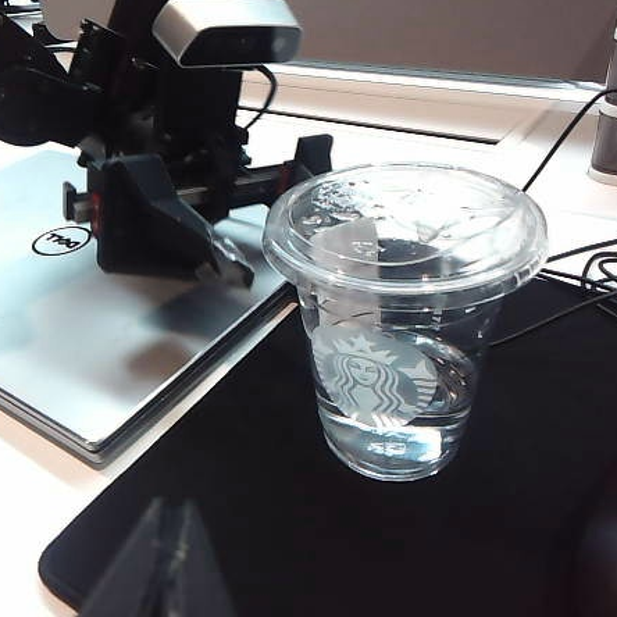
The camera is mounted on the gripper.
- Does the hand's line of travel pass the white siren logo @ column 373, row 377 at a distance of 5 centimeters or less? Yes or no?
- no
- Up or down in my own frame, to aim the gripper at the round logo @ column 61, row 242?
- down
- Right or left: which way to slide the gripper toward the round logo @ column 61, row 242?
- left
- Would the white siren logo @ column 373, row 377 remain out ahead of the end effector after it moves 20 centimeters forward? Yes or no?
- no
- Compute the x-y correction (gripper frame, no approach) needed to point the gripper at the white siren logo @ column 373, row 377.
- right: 5.5 centimeters / down: 6.4 centimeters
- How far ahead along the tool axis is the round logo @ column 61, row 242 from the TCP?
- 31.5 centimeters
